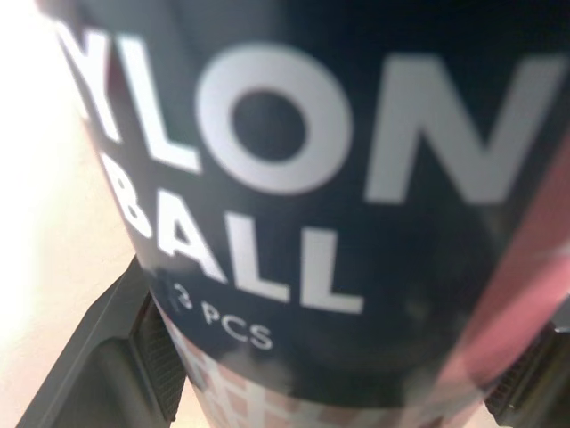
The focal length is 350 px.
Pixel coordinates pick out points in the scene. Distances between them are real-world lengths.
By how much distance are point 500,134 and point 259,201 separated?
0.03m

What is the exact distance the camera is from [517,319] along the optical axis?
0.05 meters

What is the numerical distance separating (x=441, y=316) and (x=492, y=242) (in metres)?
0.01

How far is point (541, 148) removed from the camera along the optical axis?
0.04 metres

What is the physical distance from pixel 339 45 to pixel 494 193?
0.02 m

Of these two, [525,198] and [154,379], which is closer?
[525,198]

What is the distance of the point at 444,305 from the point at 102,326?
5.3 centimetres

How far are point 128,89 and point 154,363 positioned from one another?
0.152 ft

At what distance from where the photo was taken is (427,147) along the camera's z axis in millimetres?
34

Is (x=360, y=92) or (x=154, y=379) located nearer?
(x=360, y=92)

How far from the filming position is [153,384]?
2.43 inches

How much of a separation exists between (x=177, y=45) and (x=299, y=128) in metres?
0.01

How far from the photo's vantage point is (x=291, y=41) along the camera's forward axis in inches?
1.23

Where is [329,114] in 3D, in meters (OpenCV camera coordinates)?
(0.004, -0.009, 0.034)

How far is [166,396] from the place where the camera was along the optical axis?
0.214ft

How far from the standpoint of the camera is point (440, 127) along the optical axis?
0.03 metres

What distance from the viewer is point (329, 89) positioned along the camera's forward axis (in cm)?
3.3

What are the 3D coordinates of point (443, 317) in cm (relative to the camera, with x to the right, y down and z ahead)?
(2.1, 1.4, 4.6)

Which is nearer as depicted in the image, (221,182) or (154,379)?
(221,182)

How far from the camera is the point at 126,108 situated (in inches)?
1.64

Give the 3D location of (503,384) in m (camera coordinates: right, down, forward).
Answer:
(0.039, 0.031, 0.062)
